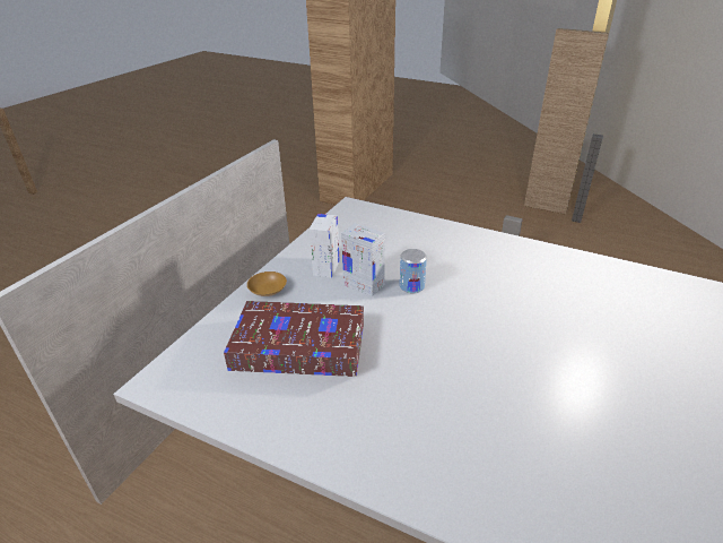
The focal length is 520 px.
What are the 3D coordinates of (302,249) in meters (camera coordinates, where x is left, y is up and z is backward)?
(0.191, 0.070, -1.681)

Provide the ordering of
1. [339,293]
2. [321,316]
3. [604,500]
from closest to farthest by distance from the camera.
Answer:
[604,500]
[321,316]
[339,293]

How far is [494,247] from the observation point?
1675mm

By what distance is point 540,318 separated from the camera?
1.377m

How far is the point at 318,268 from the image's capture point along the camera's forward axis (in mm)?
1541

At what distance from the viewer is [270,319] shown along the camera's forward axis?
130.3 cm

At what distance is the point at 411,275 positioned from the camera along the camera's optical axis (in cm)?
143.9

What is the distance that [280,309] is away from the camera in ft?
4.379

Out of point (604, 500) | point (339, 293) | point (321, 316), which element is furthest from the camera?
point (339, 293)

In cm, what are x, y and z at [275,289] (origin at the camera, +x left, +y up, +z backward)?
(24.8, -5.1, -150.2)

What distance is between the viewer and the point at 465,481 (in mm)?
988

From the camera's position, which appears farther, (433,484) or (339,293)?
(339,293)

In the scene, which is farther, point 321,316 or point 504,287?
point 504,287

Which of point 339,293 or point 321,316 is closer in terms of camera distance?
point 321,316

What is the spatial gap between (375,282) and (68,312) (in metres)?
0.805

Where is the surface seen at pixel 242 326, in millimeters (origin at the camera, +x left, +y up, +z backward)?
(291, -135, -1284)

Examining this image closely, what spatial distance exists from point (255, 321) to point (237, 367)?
0.398ft

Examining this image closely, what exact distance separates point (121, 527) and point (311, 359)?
92.3 centimetres

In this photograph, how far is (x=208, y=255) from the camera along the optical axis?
5.964 ft

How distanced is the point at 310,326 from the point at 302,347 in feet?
0.251

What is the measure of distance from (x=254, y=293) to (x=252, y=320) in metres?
0.165

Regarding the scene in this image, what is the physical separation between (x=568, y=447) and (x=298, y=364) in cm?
61.3

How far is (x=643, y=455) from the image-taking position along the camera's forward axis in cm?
102.2
